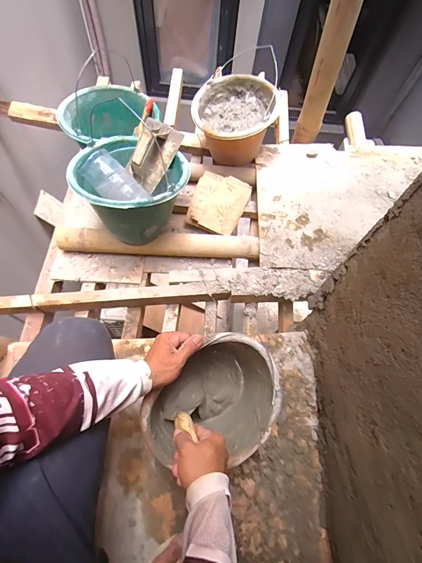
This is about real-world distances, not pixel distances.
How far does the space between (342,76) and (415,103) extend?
2.072 feet

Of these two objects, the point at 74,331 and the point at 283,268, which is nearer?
the point at 74,331

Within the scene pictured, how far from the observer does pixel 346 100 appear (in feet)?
7.142

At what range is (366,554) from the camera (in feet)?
1.441

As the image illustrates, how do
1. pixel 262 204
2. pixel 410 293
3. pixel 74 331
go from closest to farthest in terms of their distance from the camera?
pixel 410 293 < pixel 74 331 < pixel 262 204

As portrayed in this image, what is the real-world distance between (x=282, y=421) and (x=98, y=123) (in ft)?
3.158

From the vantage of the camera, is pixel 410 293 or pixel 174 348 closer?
pixel 410 293

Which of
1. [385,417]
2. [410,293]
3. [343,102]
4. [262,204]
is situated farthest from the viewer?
[343,102]

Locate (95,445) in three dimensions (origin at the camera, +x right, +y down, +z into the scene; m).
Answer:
(-0.172, 0.244, 0.447)

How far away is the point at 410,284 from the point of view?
1.255 ft

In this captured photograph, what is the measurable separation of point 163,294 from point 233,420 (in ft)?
1.109

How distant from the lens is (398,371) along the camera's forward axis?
39.7cm

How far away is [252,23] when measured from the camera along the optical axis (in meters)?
1.705

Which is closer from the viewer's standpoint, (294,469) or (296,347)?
(294,469)

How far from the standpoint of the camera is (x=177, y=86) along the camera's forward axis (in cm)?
112.2

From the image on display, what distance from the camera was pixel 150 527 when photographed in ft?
1.999

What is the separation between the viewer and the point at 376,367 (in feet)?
1.468

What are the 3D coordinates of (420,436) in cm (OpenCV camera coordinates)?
(24.7, 18.3, 35.3)

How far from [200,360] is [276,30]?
2.009 m

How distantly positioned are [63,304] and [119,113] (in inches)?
22.95

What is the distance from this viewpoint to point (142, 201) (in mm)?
633

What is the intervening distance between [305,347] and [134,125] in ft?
2.669

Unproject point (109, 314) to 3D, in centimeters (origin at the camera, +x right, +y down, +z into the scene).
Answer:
(-68.1, 21.8, 200.5)
